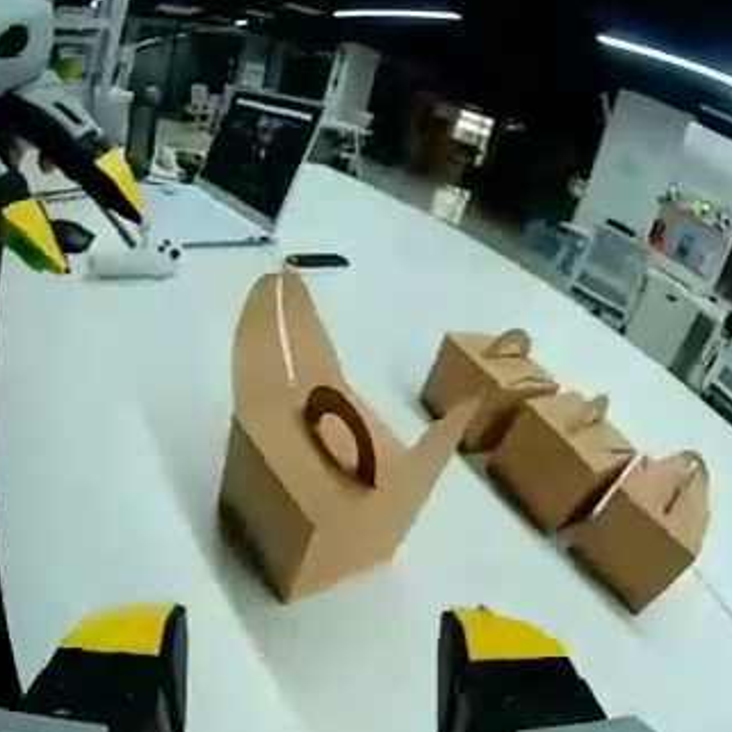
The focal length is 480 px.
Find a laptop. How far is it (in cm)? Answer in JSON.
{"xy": [267, 131], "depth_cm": 82.0}
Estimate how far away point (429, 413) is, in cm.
50.2
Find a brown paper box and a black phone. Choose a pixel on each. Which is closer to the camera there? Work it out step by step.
Brown paper box: pixel (324, 491), depth: about 26.0 cm
Black phone: pixel (338, 258), depth: about 79.8 cm
Compare the depths: 26.0 < 79.8
Closer: brown paper box
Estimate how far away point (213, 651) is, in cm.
24.5
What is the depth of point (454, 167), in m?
5.004
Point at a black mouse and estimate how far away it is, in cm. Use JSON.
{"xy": [76, 236], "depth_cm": 63.3}
